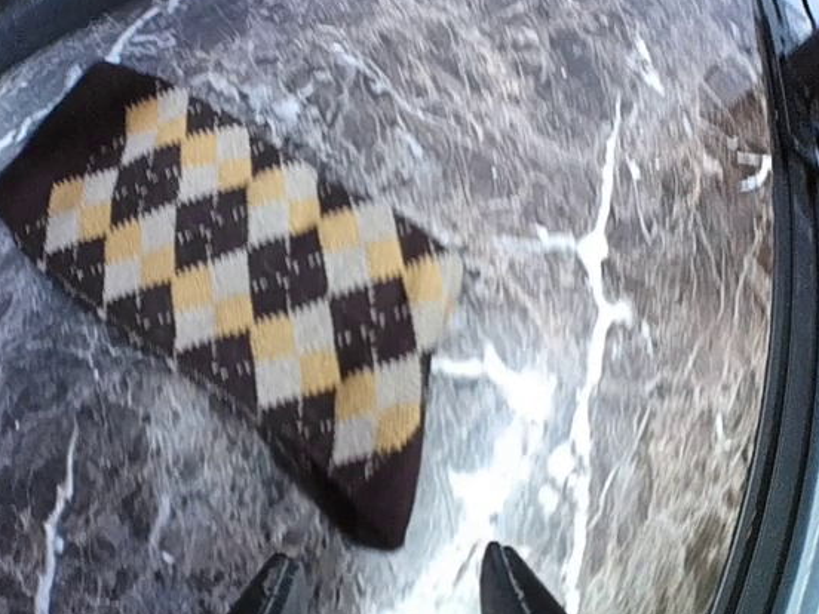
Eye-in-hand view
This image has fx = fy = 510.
[INFO] the brown-and-black diamond-checkered sock near x=294, y=294 left/right of gripper: left
[INFO] gripper advance to level with the brown-and-black diamond-checkered sock near x=294, y=294 (centimetres): 7.5
